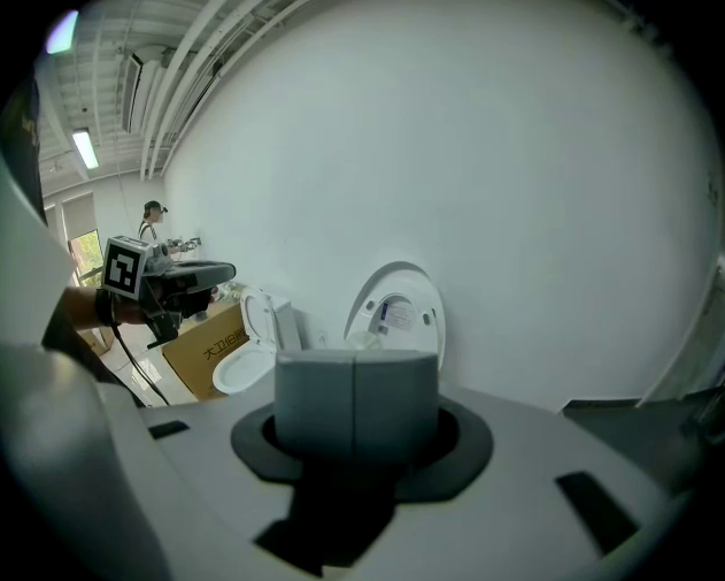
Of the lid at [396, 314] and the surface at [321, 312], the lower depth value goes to the lid at [396, 314].
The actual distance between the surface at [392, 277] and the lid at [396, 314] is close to 152 mm.
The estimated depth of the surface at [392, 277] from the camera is 655 mm.
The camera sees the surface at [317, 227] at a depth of 778 mm.
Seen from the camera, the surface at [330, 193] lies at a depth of 686 mm.
